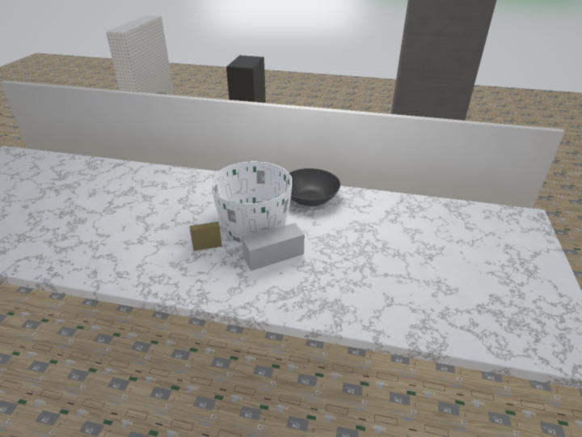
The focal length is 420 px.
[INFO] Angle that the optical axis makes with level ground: 36 degrees
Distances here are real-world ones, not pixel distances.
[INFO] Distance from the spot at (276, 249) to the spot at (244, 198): 278 millimetres
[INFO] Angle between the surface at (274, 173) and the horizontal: 85 degrees
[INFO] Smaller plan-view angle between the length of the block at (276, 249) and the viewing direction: 64 degrees
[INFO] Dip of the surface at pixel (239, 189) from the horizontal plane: 81 degrees
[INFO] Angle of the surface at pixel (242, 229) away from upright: 9 degrees
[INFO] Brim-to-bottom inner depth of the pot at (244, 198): 148 millimetres
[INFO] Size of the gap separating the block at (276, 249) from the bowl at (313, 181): 134 millimetres
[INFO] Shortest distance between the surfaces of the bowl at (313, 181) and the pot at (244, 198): 26 millimetres
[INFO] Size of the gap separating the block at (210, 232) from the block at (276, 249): 78 millimetres
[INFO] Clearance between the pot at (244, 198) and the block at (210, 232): 16 millimetres
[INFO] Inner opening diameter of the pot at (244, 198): 220 millimetres
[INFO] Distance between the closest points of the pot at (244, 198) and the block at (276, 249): 22 millimetres
